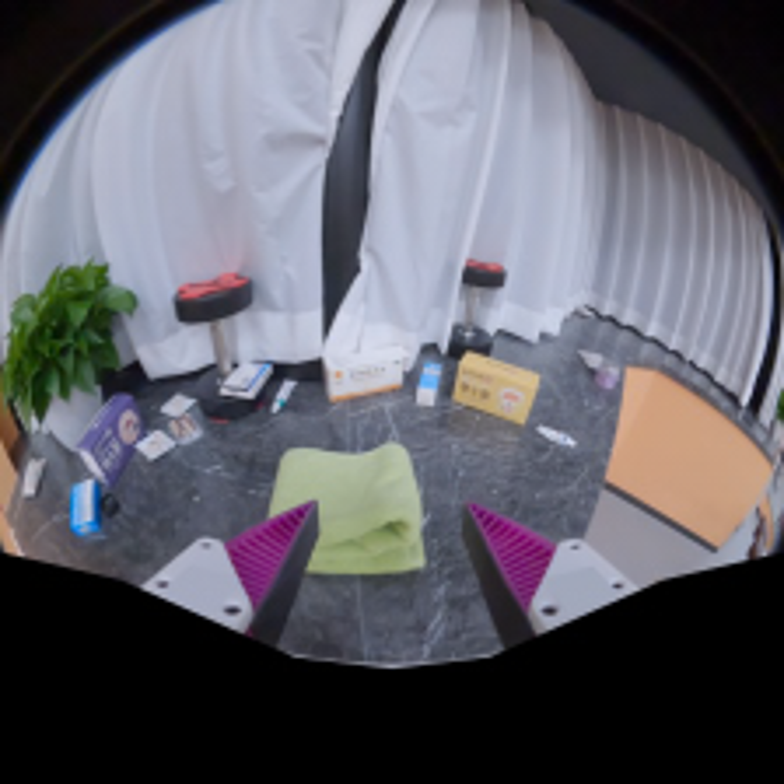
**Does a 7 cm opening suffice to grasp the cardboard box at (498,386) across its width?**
no

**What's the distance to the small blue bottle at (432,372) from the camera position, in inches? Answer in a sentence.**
The depth of the small blue bottle at (432,372) is 26.9 in.

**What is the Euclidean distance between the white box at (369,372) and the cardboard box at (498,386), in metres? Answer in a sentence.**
Measured point to point, the white box at (369,372) and the cardboard box at (498,386) are 0.271 m apart.

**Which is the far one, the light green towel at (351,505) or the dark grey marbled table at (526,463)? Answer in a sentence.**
Of the two, the light green towel at (351,505) and the dark grey marbled table at (526,463), the farther is the dark grey marbled table.

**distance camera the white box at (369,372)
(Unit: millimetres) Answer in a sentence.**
Relative to the camera, the white box at (369,372) sits at a depth of 642 mm.

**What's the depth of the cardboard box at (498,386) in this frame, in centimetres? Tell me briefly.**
The cardboard box at (498,386) sits 60.2 cm from the camera.

